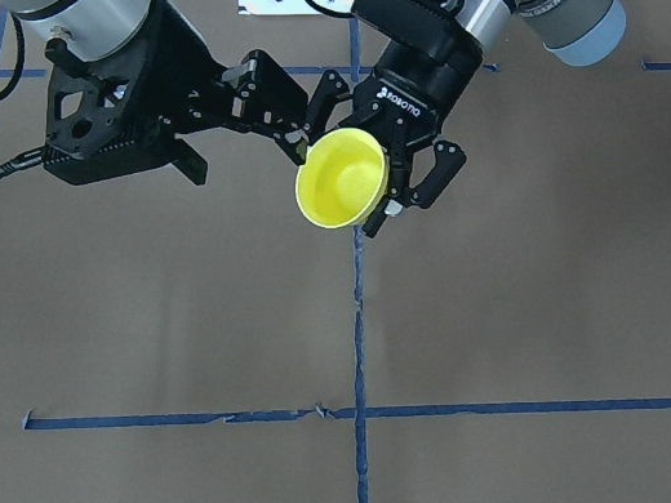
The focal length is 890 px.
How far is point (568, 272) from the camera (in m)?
0.907
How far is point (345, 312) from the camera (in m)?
0.877
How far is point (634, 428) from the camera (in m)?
0.845
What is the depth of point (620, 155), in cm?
96.7
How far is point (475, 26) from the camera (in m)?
0.718
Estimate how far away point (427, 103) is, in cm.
73.6
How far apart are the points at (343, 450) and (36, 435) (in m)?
0.281
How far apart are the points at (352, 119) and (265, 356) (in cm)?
24.9
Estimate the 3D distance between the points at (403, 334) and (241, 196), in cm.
22.6
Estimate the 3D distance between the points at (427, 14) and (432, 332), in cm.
30.1
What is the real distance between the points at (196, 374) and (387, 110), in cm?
31.0
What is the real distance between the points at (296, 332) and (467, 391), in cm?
17.7
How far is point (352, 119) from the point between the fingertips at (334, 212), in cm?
7.9
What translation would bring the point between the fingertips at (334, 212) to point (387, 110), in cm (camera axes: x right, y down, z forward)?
4.6, -8.3, -1.7
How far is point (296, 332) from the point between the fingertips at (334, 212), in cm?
15.8
